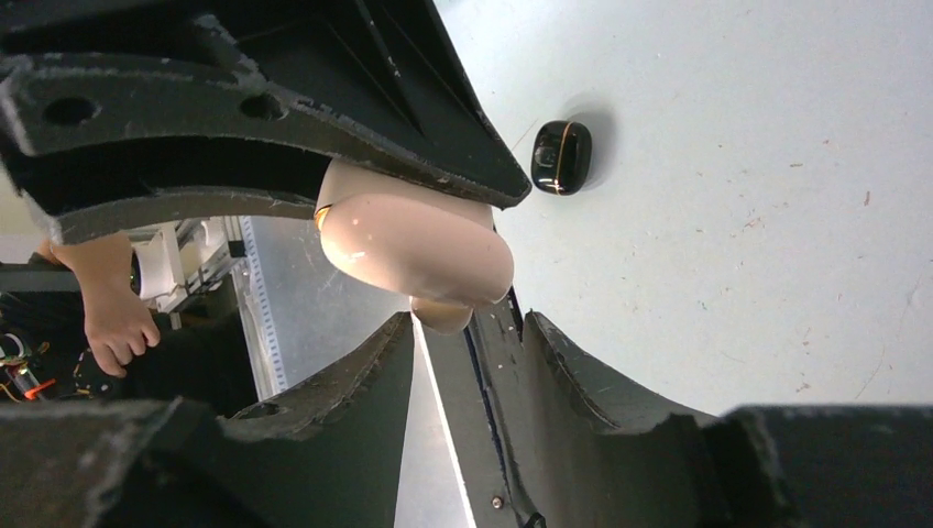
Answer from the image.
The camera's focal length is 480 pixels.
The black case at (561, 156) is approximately 4.2 centimeters in width.
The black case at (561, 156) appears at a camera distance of 33.8 centimeters.
